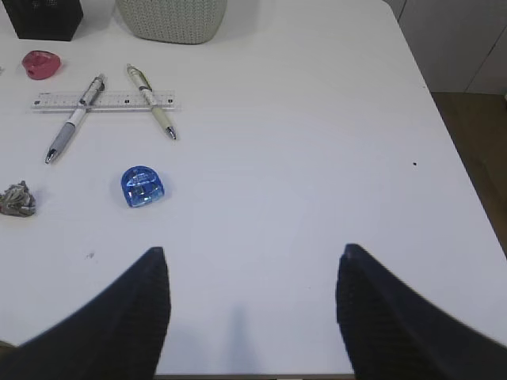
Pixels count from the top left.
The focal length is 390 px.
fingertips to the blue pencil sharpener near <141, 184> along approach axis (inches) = 9.6
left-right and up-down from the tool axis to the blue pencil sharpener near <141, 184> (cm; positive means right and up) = -10.2, -9.1
